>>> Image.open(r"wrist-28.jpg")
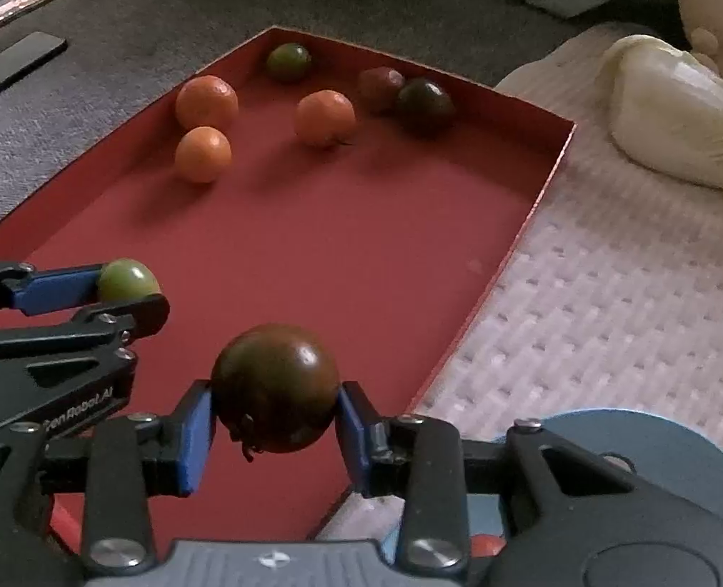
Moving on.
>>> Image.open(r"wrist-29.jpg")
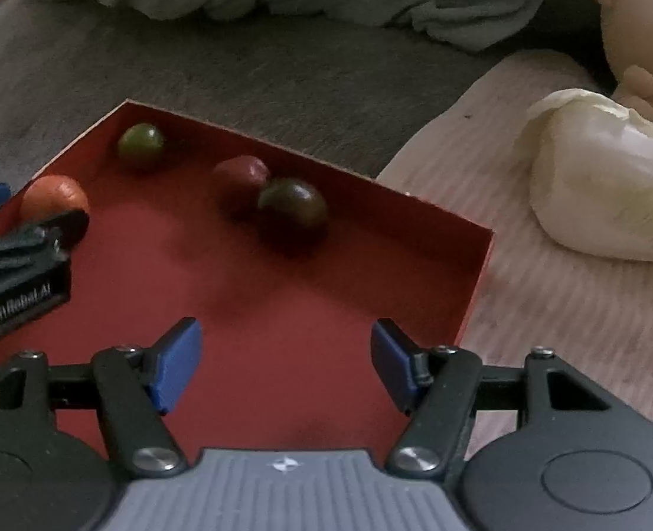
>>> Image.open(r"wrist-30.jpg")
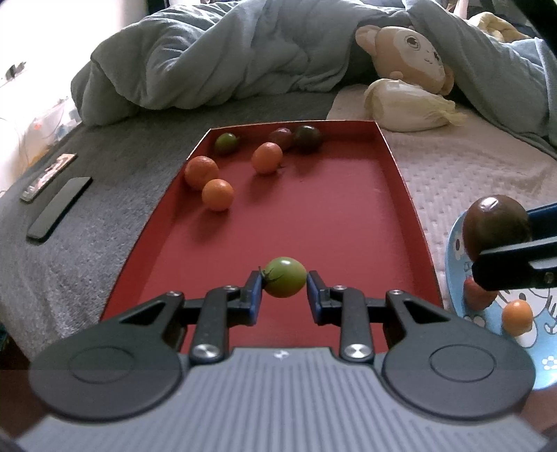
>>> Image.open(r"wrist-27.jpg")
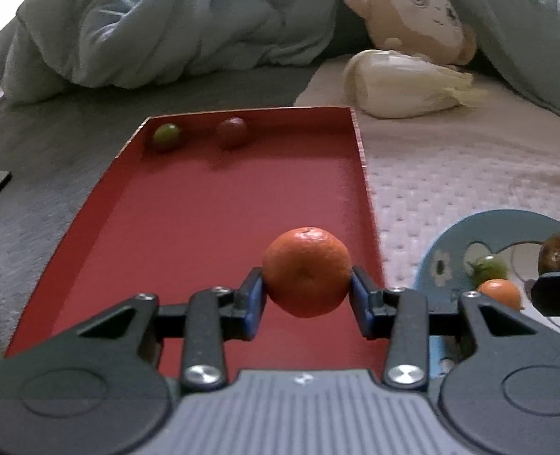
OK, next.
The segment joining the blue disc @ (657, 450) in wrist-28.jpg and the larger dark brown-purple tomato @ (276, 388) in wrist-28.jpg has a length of 18.1 centimeters.
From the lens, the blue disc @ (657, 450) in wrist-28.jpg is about 20.7 centimeters away.
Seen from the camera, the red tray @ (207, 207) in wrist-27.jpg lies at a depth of 30.5 centimeters.
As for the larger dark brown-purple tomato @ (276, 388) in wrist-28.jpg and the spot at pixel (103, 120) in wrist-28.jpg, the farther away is the spot at pixel (103, 120) in wrist-28.jpg.
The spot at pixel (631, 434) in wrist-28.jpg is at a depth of 20.9 centimeters.
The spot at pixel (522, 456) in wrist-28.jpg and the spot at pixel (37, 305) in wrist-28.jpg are 20.0 centimeters apart.
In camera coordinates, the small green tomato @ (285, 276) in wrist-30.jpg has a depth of 14.6 centimeters.
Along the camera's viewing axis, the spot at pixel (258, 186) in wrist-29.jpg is 22.0 centimeters out.
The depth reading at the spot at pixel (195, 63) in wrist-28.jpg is 39.0 centimeters.
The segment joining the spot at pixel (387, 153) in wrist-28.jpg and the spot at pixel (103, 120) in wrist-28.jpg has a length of 21.1 centimeters.
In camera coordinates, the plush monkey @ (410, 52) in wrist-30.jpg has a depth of 37.6 centimeters.
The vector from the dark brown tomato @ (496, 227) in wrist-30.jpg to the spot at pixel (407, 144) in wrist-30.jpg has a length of 28.7 centimeters.
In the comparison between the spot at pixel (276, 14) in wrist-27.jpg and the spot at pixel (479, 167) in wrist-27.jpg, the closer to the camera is the spot at pixel (479, 167) in wrist-27.jpg.
